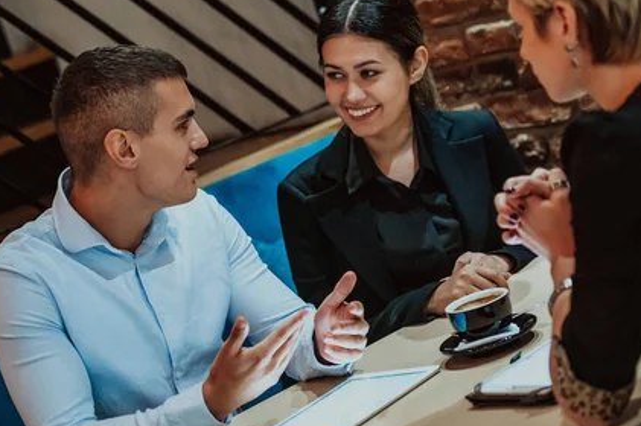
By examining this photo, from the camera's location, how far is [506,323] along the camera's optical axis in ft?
6.22

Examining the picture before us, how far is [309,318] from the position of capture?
2.23 m

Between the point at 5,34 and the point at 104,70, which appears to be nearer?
the point at 104,70

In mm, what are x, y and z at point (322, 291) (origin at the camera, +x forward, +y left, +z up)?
(2540, -3, -173)

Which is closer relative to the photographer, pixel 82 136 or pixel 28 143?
pixel 82 136

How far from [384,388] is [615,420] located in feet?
1.60

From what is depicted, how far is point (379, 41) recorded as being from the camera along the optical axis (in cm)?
255

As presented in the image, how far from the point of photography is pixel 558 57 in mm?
1521

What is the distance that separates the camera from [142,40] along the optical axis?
4327 mm

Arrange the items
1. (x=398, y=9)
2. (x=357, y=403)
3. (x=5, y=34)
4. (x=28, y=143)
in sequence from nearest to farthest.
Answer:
(x=357, y=403)
(x=398, y=9)
(x=28, y=143)
(x=5, y=34)

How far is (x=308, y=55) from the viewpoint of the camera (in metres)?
3.86

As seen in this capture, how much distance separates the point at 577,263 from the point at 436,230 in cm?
116

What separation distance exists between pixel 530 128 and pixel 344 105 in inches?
28.9

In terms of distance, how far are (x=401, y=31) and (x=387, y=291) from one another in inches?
23.1

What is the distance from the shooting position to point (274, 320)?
2.39m

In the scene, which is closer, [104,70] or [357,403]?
[357,403]

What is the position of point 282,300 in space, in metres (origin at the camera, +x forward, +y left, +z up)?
(2.40, 0.08, -0.18)

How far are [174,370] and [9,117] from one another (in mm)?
2517

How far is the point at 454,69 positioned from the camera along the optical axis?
3154mm

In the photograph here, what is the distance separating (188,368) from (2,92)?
2.55m

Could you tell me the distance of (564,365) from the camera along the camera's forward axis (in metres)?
1.43

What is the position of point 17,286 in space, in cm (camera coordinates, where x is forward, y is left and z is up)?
(206, 54, -13)

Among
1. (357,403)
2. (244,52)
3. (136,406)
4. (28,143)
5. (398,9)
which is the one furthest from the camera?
(244,52)
